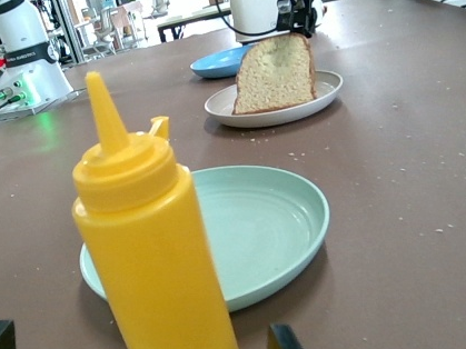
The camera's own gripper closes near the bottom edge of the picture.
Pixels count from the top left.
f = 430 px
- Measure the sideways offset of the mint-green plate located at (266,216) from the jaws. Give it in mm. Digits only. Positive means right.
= +91
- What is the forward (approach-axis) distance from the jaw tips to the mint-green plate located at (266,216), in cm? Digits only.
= 20.3
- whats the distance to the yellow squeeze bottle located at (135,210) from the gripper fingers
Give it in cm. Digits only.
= 5.2
